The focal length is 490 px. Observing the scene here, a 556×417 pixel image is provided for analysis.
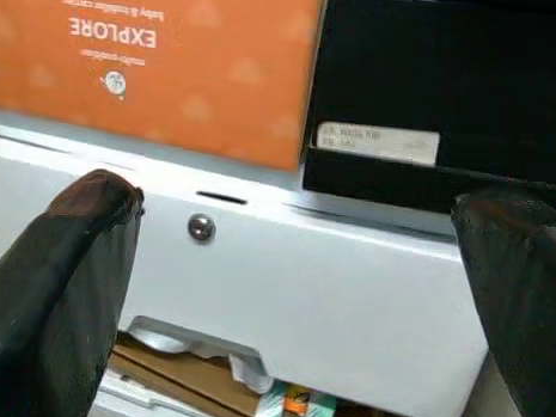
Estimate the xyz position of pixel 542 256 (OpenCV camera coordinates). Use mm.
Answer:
(38, 7, 72)

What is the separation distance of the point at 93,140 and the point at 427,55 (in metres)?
0.26

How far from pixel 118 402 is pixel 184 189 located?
0.27 metres

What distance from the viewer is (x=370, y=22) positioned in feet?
0.84

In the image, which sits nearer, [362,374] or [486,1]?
[486,1]

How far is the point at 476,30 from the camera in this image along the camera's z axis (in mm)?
245

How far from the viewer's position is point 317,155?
29.9cm

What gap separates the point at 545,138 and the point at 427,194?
0.07m

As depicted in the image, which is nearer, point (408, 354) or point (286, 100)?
point (286, 100)

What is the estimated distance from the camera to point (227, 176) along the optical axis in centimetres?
36.3

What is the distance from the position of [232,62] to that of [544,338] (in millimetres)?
271

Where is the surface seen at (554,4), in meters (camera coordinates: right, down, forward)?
(0.133, -0.099, 0.234)

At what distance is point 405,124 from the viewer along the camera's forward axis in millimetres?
278

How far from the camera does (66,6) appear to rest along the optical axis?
323mm

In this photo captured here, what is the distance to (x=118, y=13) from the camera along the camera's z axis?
0.32 meters

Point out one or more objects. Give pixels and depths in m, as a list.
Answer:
- orange cardboard box (134, 43): 0.322 m

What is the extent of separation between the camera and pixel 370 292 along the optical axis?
0.35m

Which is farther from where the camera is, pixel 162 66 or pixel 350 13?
pixel 162 66
